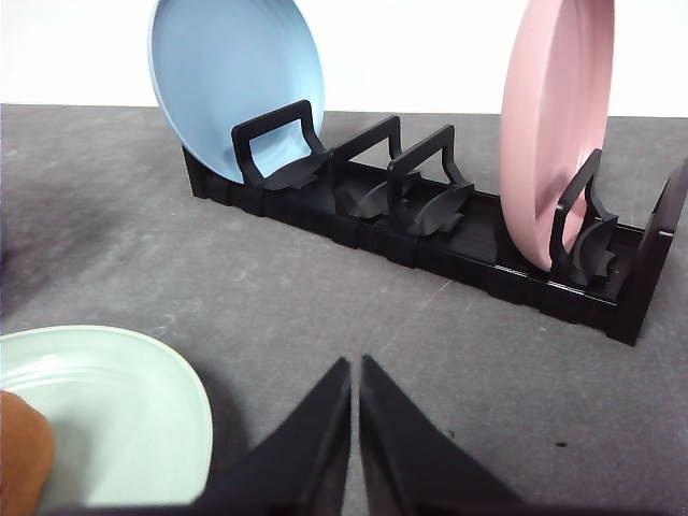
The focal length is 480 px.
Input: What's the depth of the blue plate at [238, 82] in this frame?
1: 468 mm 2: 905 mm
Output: 1
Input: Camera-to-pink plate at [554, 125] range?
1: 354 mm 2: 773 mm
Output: 1
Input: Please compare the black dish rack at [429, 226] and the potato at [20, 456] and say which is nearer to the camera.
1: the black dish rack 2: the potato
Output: 2
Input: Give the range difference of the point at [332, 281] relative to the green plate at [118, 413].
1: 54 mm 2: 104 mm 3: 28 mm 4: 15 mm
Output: 2
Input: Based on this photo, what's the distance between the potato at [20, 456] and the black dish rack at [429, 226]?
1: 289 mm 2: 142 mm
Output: 1
